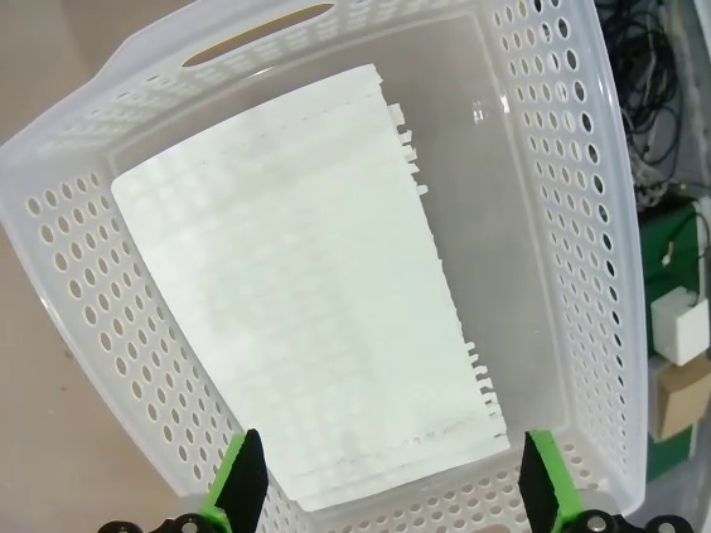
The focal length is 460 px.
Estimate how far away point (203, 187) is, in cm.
19.0
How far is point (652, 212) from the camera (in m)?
1.055
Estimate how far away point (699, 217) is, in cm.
107.7
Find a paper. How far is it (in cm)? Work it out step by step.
Pixel: (304, 316)
Edges: (200, 360), (437, 252)
Size in the image = √((437 − 200)² + (360 − 252)²) = 260 px
Physical size ≈ 13.4 cm
Depth = focal length × physical size / size in the image = 460 × 13.4 / 260 = 23.7 cm
